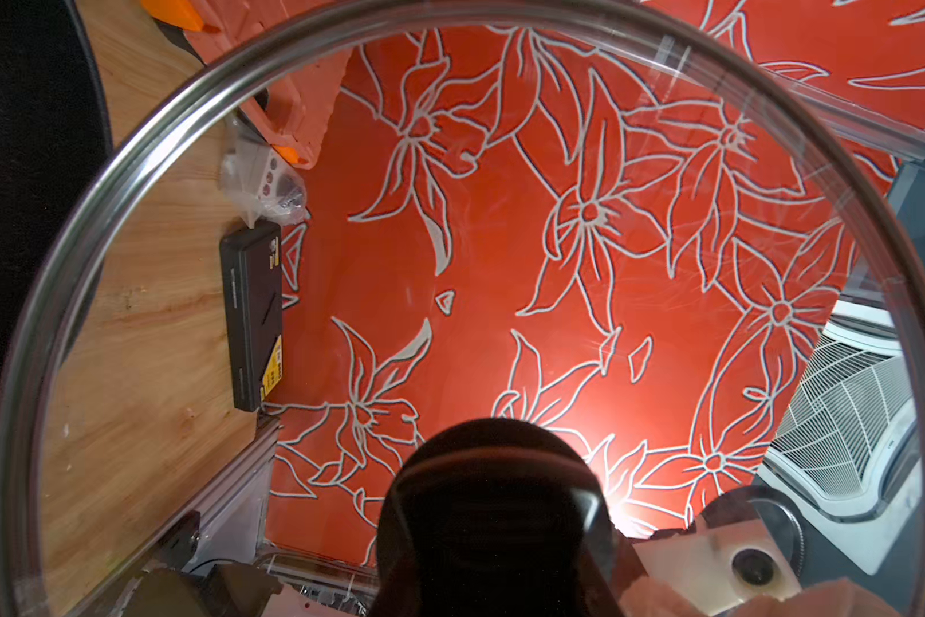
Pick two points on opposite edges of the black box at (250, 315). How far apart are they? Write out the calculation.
Physical span ≈ 7.8 cm
Opposite edges: (226, 316), (281, 315)
Span in the image = sqrt((281 - 226)^2 + (316 - 315)^2) = 55 px
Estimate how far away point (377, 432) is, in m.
0.737
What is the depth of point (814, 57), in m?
0.515
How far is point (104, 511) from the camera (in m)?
0.370
